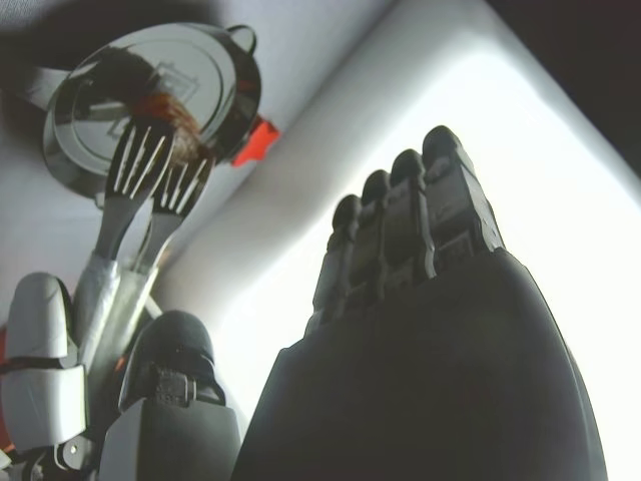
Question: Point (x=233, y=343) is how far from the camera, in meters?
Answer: around 0.455 m

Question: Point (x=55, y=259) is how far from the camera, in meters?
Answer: around 0.284 m

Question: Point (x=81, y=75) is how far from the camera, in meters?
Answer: around 0.173 m

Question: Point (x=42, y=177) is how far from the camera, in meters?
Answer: around 0.213 m

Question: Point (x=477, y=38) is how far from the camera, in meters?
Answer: around 0.309 m

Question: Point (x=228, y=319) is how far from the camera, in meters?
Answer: around 0.448 m

